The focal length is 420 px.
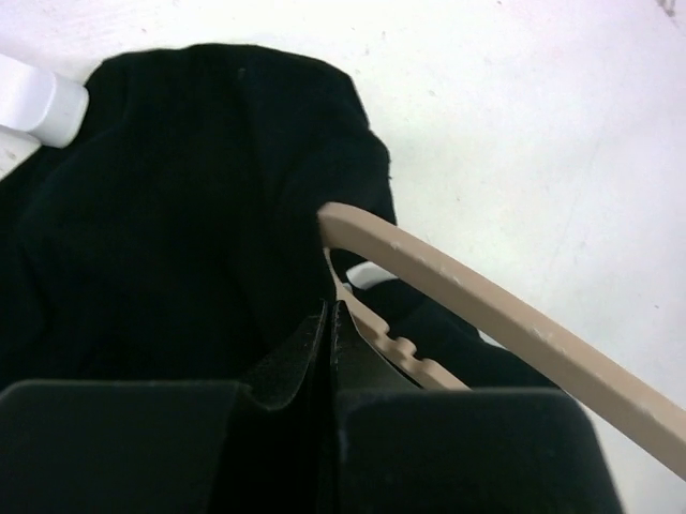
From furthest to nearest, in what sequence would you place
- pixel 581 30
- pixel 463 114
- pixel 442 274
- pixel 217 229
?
pixel 581 30 → pixel 463 114 → pixel 217 229 → pixel 442 274

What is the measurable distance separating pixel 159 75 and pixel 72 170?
0.193 feet

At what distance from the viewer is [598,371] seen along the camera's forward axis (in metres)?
0.11

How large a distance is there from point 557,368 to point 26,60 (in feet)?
0.82

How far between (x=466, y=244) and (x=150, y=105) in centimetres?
20.1

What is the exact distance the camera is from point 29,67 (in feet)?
0.57

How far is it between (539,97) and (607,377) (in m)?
0.24

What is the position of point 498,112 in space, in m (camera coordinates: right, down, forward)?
(0.101, -0.100, 0.281)

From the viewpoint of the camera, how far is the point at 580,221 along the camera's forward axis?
0.31 m

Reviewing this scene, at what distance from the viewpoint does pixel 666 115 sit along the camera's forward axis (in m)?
0.34

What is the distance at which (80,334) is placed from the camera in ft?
0.63

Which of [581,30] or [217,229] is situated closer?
[217,229]

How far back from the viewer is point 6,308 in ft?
0.60

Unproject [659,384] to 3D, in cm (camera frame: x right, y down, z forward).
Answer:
(26.5, 10.7, 35.3)

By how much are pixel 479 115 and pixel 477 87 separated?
18 millimetres

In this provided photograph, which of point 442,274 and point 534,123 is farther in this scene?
point 534,123

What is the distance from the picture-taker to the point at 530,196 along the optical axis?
294 millimetres

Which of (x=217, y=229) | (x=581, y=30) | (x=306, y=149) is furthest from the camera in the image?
(x=581, y=30)

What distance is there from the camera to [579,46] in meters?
0.30

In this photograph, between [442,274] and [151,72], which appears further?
[151,72]

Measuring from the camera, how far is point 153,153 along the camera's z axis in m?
0.19

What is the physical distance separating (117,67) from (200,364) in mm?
146

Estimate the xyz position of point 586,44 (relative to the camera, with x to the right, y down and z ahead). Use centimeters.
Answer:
(17.4, -15.9, 30.4)
